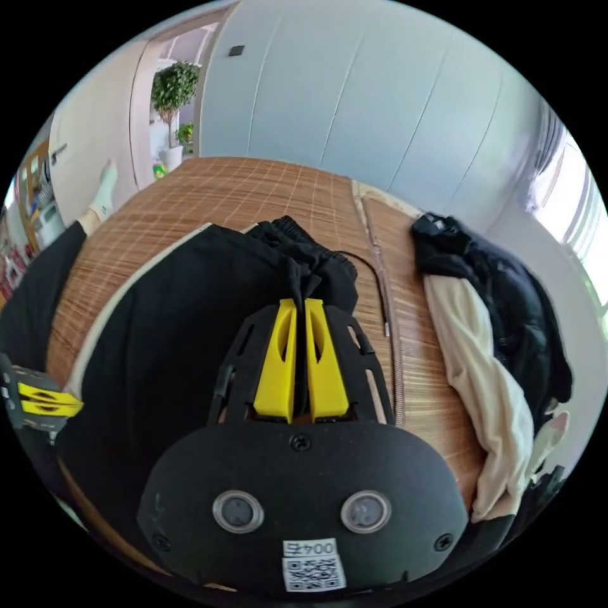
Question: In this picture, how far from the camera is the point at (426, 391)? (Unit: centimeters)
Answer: About 22.4 cm.

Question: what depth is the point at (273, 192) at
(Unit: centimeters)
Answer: About 47.1 cm.

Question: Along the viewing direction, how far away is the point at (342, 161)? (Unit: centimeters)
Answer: About 99.5 cm.

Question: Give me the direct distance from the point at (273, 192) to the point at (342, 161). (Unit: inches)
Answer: About 37.5 in.

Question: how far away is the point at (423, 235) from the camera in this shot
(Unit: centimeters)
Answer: About 45.9 cm.

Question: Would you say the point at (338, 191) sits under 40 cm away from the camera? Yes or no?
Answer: No.

